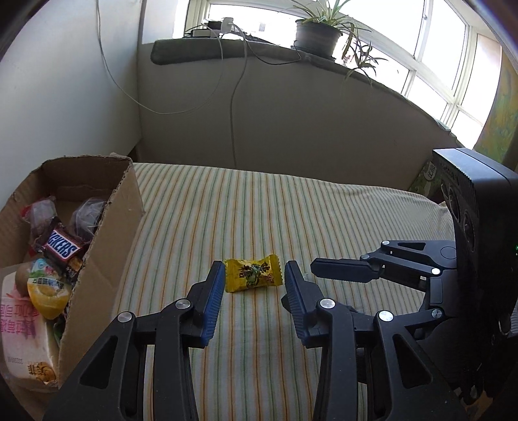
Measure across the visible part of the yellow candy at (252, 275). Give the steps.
Real size ≈ 2.4 cm
Opposite edges: (251, 260), (254, 288)
Size in the image = sqrt((254 - 251)^2 + (288 - 260)^2) = 28 px
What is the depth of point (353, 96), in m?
0.476
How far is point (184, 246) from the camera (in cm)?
17.1
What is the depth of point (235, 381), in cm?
10.1
